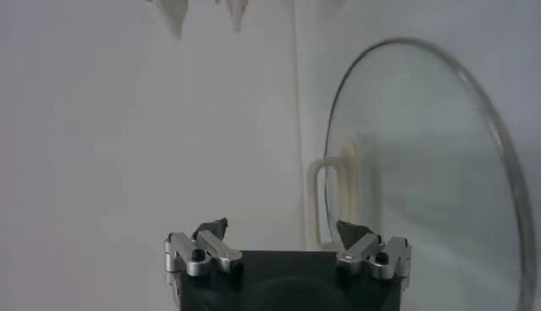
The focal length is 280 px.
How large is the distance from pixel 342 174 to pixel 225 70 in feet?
1.185

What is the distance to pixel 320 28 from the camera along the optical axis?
0.402 metres

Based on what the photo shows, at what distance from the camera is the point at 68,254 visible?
52.9 centimetres

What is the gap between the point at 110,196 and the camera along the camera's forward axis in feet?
1.742

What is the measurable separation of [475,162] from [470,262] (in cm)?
6.1

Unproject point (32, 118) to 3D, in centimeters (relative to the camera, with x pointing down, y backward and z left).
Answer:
(-6.8, -50.0, 43.5)

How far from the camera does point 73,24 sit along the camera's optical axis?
49.6 centimetres

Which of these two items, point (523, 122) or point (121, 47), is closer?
point (523, 122)

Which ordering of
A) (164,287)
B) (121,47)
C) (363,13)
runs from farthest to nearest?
(164,287) → (121,47) → (363,13)

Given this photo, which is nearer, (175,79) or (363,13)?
(363,13)

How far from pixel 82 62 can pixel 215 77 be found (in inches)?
9.51

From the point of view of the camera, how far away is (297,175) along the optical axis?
0.567 m

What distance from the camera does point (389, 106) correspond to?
0.242 meters

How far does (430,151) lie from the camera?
19.6cm

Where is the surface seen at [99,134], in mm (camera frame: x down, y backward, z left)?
(-41, -519, 324)

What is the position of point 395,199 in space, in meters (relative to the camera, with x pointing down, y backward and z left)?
(0.037, -0.240, -0.107)

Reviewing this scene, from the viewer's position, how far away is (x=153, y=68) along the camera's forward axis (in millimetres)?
522

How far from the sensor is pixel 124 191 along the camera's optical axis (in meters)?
0.533

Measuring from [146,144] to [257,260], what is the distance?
1.460 ft

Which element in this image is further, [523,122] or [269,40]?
[269,40]

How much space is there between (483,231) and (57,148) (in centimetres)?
63.0

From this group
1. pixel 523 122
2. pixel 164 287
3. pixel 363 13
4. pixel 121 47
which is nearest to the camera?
pixel 523 122

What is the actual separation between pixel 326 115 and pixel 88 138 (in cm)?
43.8
